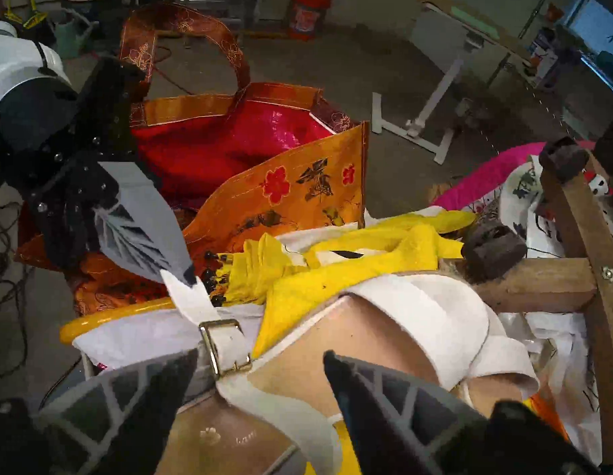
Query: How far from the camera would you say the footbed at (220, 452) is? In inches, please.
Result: 5.9 inches
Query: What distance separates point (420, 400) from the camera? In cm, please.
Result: 8.1 centimeters
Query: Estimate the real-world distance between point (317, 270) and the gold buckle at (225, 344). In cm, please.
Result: 15.3 centimeters
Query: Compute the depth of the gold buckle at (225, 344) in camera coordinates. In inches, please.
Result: 5.8 inches
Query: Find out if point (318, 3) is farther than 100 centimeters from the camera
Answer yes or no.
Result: yes
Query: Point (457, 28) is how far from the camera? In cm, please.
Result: 268.8 centimeters
